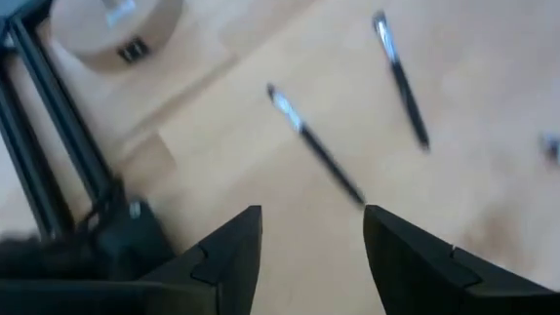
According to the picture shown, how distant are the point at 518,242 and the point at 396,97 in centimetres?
13.5

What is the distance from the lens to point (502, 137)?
237 millimetres

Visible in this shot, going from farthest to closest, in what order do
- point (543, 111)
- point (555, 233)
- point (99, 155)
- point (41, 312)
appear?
point (99, 155) → point (543, 111) → point (555, 233) → point (41, 312)

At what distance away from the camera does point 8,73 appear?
1.184ft

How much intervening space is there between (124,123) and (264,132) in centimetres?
14.7

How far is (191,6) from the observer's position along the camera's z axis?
1.131 ft

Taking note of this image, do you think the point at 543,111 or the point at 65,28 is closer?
the point at 543,111

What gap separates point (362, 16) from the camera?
11.63 inches

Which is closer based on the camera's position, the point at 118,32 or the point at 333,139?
the point at 333,139

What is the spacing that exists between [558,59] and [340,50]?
6.55 inches

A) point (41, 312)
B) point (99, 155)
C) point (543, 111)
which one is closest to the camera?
point (41, 312)

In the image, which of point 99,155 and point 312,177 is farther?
point 99,155

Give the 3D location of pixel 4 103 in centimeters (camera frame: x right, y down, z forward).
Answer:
(-29.1, -5.7, 32.5)

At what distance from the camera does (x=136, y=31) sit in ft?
1.012

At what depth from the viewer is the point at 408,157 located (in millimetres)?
246

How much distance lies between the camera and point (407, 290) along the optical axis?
7.5 cm

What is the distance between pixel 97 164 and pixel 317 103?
0.688ft

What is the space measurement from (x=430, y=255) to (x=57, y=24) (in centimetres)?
40.7

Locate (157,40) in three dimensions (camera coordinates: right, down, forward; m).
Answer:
(-0.129, -0.123, 0.330)

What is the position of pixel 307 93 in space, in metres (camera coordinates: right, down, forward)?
(0.024, -0.057, 0.282)

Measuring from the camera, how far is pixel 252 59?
1.002 ft

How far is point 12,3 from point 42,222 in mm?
288

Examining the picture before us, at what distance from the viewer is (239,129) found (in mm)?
284
